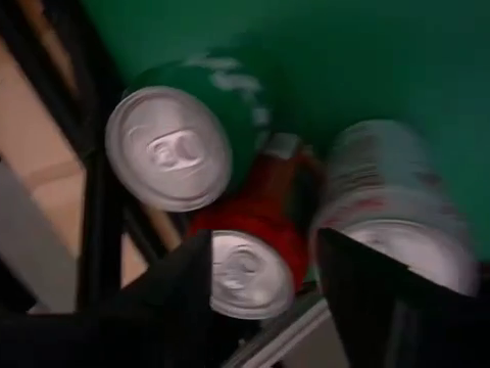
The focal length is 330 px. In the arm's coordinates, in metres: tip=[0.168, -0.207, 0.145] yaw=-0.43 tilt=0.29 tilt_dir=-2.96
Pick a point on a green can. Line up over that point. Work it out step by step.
Green can: at (190, 122)
Spot straight below the gripper: (296, 115)
Error right in the image: about -0.033 m
Error up in the image: about 0.031 m (measured in the arm's xy plane; from this camera angle, the point appears below the landing spot)
Image right, in the arm's axes = (cos(yaw), sin(yaw)) = (cos(-0.43), sin(-0.43)) = (0.909, -0.417)
Image up, in the arm's axes = (-sin(yaw), cos(yaw)) = (0.417, 0.909)
Move = error right * image right + error up * image up = -0.033 * (0.909, -0.417) + 0.031 * (0.417, 0.909) = (-0.017, 0.042) m
Target = tip + move = (0.168, -0.207) + (-0.017, 0.042) = (0.151, -0.165) m
Length of the move = sqrt((-0.017)^2 + 0.042^2) = 0.045 m
Already lined up (within 0.02 m)? 0.045 >= 0.02, so no
